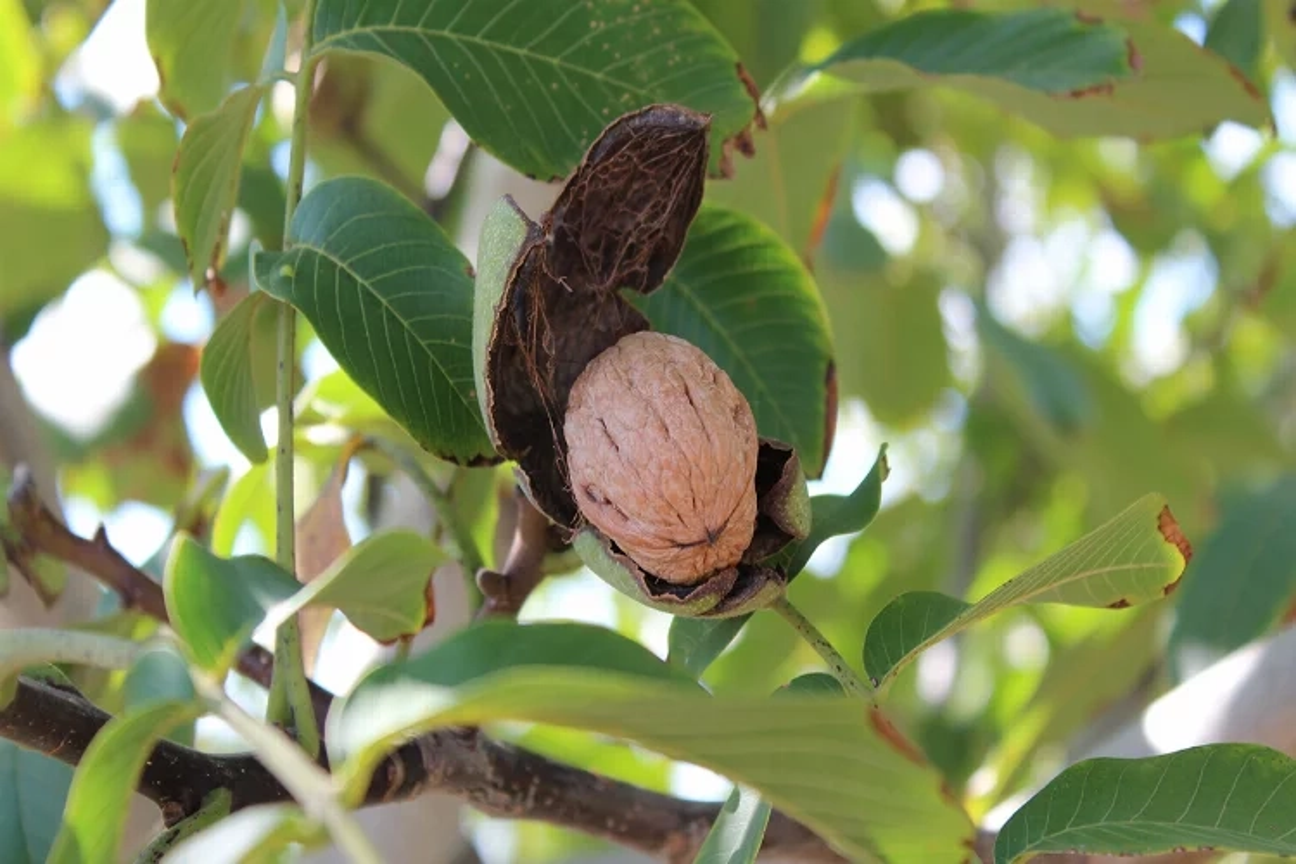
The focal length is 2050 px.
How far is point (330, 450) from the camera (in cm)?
42.0
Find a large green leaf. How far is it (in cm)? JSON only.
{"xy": [671, 723], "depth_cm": 24.7}
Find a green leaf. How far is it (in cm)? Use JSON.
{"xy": [1056, 71], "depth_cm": 38.4}
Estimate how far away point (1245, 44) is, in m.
0.438
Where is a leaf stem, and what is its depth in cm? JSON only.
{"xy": [436, 501], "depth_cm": 38.3}
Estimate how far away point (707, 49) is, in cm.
35.2
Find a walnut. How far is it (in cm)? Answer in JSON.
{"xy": [664, 457], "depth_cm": 31.7}
